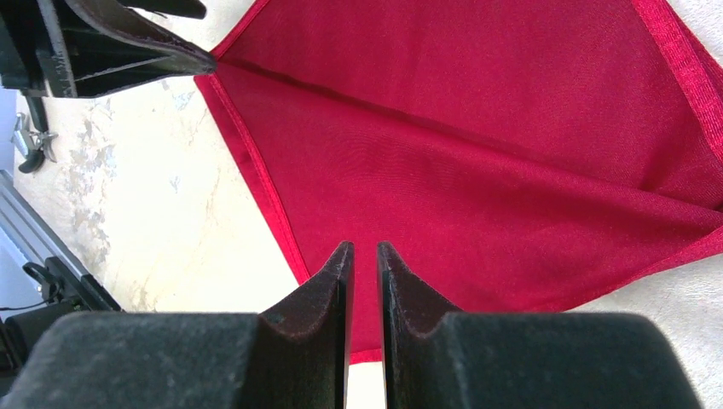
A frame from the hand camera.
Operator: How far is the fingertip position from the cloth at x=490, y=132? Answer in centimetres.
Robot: 9.0 centimetres
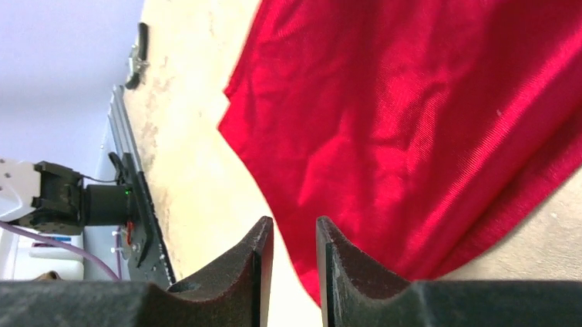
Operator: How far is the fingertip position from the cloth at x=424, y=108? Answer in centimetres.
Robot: 8.3 centimetres
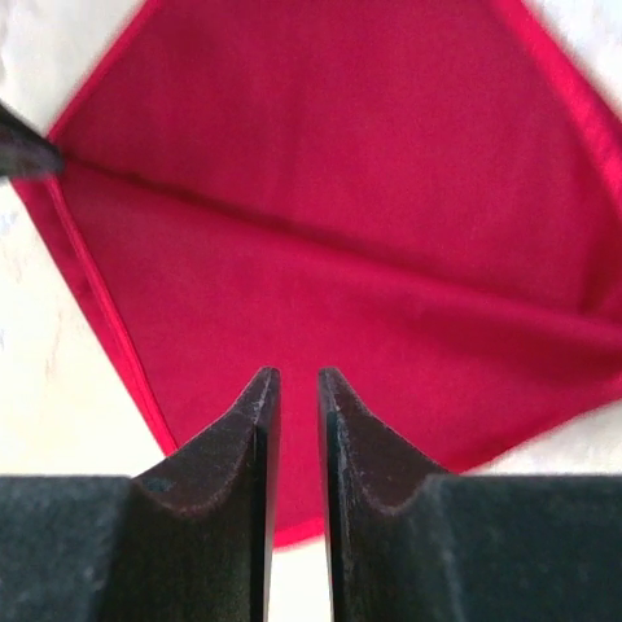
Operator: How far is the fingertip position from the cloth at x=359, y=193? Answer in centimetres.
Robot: 9.4 centimetres
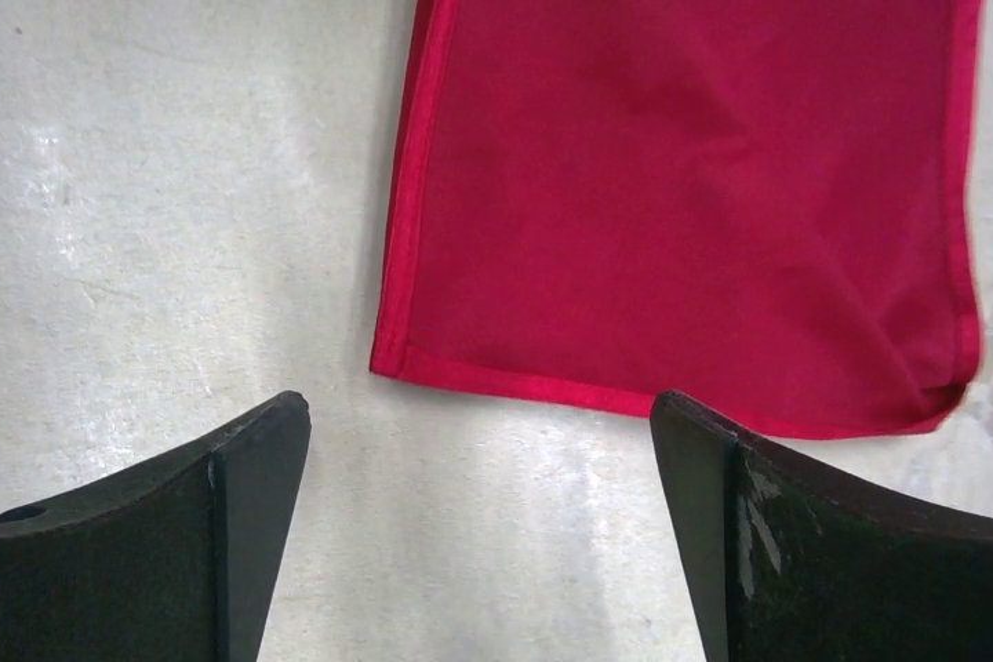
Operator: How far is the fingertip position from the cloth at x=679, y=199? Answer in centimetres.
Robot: 12.0 centimetres
